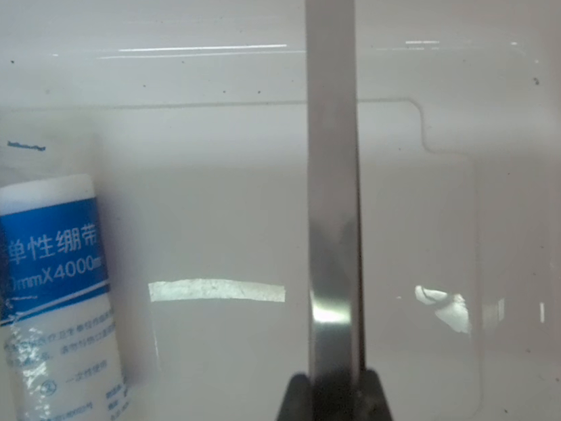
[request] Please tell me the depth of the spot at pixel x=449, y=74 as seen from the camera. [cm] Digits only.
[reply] 16.5
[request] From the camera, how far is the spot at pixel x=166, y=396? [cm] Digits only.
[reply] 20.0
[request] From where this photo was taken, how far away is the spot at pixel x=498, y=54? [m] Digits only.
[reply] 0.160
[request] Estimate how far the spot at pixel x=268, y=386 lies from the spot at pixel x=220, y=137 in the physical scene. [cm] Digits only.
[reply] 9.4
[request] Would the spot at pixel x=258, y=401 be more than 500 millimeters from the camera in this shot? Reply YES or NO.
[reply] NO
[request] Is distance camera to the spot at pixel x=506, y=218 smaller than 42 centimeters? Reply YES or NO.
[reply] YES
